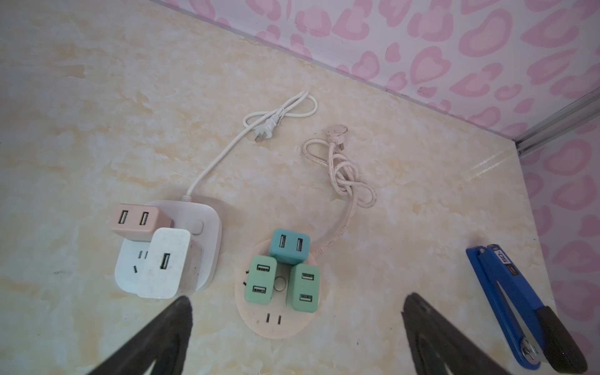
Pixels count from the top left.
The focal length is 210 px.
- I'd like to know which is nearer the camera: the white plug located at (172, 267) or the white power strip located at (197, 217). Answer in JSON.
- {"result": "white plug"}
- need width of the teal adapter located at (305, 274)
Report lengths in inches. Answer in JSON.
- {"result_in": 1.2}
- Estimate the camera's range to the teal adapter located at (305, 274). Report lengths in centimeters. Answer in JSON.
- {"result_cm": 20.9}
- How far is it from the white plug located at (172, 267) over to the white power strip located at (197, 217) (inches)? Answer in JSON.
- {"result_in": 2.9}
